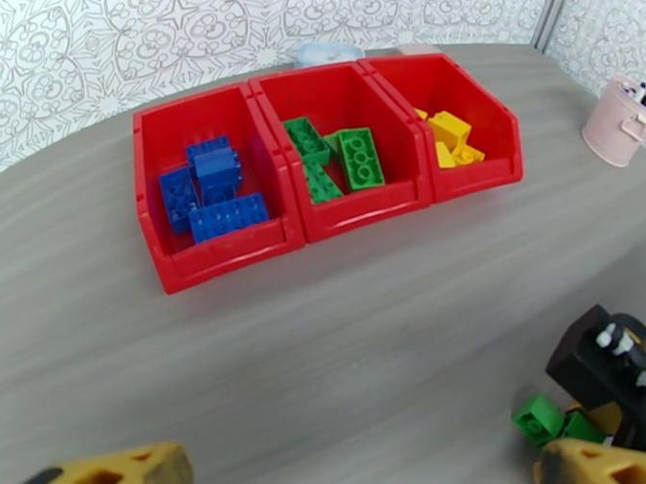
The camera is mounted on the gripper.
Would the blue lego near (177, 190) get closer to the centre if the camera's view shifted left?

Yes

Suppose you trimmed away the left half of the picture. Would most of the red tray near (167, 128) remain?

No

